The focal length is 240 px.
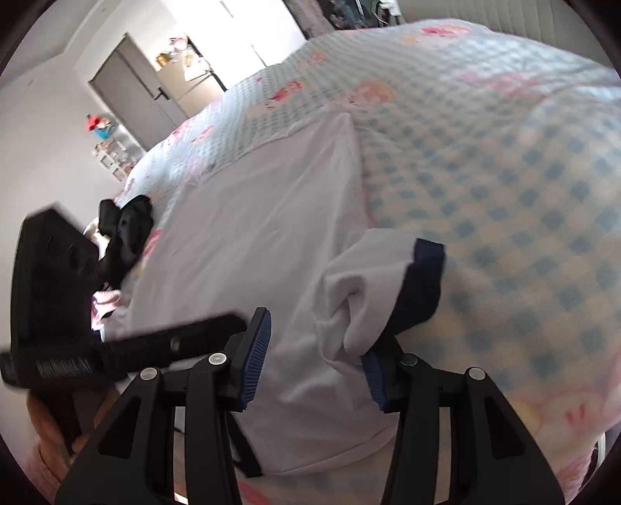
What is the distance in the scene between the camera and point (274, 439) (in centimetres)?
12.1

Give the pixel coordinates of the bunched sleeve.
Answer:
[372, 295]

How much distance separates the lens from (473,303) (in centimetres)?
9.5

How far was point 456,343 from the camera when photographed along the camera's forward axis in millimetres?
93

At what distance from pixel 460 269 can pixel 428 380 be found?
0.236 feet

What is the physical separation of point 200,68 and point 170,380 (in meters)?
2.136

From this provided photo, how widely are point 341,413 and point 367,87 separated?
39.3 centimetres

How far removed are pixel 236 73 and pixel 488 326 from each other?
2.123 meters

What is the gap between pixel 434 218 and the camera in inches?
5.47

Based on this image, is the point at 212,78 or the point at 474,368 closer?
the point at 474,368

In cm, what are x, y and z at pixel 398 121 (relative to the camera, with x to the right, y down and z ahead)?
(9.8, -14.4, 22.0)

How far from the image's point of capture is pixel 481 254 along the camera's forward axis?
0.333 ft

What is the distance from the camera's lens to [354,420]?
11.0cm

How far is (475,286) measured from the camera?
9.8 cm

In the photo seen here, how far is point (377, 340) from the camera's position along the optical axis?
0.084 m

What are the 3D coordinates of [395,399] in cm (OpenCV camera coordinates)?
(2.8, 4.7, 6.2)

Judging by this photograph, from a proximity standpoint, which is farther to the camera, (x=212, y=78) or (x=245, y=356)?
(x=212, y=78)

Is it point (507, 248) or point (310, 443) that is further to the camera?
point (310, 443)
